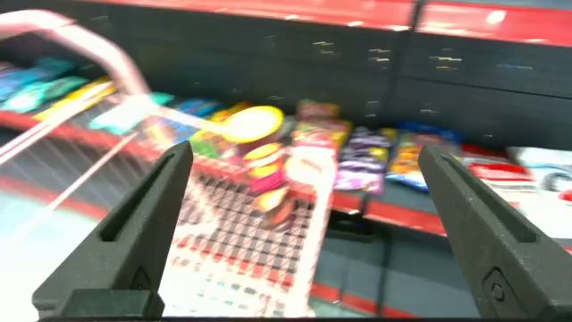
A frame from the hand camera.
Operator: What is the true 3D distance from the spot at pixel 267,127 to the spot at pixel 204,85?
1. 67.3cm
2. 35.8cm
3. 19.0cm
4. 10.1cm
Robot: 1
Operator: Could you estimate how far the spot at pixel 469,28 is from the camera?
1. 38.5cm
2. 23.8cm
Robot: 1
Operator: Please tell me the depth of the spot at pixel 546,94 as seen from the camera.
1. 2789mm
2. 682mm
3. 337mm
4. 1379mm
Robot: 2
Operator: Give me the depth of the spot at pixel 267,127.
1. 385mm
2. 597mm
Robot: 1
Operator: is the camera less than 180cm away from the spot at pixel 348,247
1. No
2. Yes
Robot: 2
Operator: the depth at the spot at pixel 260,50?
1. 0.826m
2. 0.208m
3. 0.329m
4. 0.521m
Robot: 1
